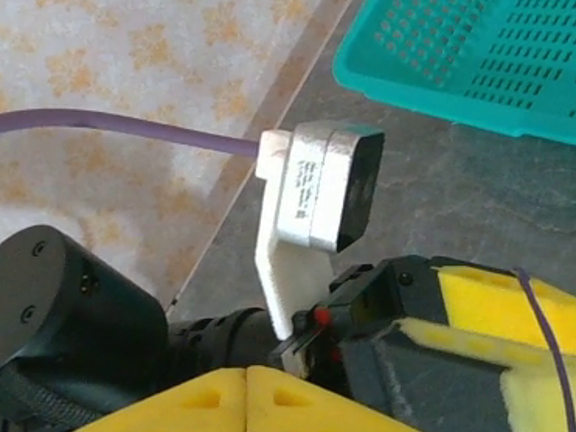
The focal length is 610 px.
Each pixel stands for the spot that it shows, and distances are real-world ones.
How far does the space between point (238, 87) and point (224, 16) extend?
90mm

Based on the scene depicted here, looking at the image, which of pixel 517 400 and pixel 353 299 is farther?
pixel 353 299

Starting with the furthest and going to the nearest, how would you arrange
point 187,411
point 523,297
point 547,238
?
point 547,238
point 523,297
point 187,411

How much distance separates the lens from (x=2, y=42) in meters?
0.590

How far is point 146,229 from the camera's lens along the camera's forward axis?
74.7 centimetres

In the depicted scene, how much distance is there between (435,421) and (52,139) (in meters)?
0.580

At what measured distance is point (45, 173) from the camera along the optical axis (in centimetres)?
65.8

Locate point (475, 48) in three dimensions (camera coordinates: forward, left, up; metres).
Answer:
(0.521, -0.161, 0.144)

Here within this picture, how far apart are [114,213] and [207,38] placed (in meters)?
0.237

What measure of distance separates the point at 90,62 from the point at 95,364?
0.513 metres

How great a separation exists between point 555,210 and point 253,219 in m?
0.326

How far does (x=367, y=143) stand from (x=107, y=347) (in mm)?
113

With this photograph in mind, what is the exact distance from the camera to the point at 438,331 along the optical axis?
7.50 inches

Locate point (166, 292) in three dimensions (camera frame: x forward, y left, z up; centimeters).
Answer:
(79.2, 15.8, -9.9)

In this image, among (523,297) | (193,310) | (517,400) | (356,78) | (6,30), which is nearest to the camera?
(517,400)

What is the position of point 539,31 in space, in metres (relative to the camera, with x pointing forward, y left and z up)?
(0.485, -0.200, 0.147)

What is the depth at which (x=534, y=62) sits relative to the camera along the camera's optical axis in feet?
1.562

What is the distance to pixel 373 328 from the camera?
0.629ft

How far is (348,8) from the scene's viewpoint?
69.4 cm

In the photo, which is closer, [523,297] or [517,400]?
[517,400]

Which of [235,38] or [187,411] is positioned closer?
[187,411]

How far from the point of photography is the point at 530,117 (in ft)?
1.097

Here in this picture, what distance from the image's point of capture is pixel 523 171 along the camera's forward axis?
454 mm
